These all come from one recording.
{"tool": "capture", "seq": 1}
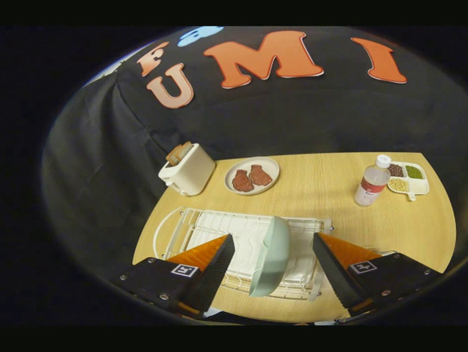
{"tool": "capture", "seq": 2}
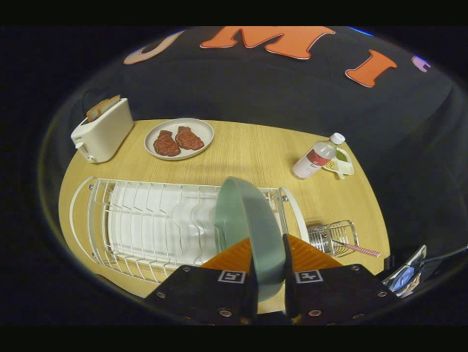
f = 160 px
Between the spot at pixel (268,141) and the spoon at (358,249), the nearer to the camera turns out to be the spoon at (358,249).
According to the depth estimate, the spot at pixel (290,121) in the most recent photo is 522 millimeters from the camera.
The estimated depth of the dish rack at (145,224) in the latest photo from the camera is 284 millimeters.
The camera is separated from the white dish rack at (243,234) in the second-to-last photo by 397 millimeters.
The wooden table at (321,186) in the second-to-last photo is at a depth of 407 millimeters.
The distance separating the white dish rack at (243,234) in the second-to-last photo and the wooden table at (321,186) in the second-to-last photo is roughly 271 millimeters.
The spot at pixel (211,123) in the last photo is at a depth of 491 millimeters.
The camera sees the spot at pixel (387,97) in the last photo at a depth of 332 millimeters.
